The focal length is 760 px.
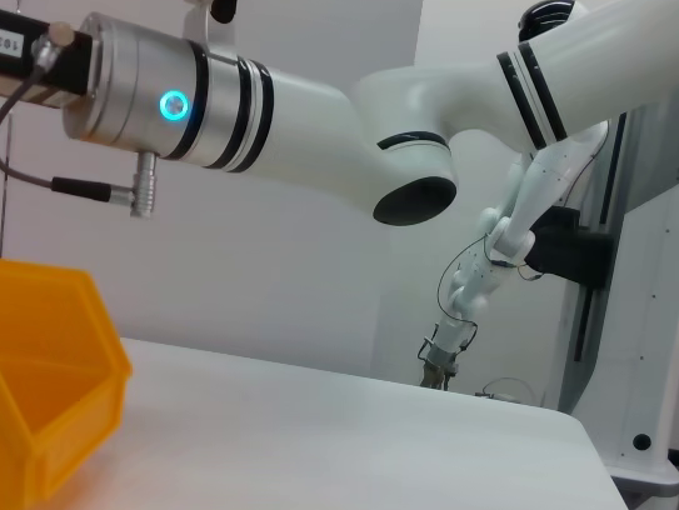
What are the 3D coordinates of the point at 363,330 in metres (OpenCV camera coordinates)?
(0.025, 0.079, 0.795)

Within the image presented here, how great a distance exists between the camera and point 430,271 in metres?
2.816

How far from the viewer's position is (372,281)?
0.788 meters

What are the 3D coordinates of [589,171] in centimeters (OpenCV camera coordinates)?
(65.4, -21.8, 199.4)

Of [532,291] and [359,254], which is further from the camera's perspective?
[532,291]

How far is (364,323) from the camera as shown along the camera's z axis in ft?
2.603

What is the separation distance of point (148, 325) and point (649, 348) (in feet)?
4.985

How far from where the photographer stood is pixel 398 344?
9.372ft

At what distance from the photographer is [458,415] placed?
684 mm

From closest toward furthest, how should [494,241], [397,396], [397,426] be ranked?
[397,426] → [397,396] → [494,241]

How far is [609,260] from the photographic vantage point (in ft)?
6.405

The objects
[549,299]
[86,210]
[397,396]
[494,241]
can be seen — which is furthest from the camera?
[549,299]

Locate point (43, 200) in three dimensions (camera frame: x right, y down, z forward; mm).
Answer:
(-308, -57, 804)

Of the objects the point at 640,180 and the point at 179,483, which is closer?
the point at 179,483

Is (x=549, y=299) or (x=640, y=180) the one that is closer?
(x=640, y=180)

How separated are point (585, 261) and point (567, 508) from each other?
152.4 centimetres

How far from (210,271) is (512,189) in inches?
53.14

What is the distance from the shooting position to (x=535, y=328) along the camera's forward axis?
2.736 metres

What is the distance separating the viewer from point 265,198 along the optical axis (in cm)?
78.6

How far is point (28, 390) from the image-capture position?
48.6cm

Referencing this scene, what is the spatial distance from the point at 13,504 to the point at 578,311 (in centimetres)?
183.3

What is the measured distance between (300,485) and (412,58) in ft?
1.454

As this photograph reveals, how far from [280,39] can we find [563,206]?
1.371 meters
